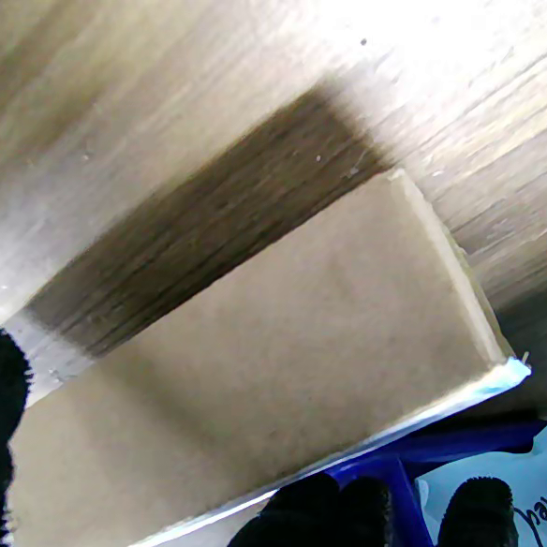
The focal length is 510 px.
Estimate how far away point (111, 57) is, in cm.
8.8
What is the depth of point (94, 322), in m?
0.143
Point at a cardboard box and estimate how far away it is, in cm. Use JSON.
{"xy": [336, 345], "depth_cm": 10.2}
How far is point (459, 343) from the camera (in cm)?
9.2
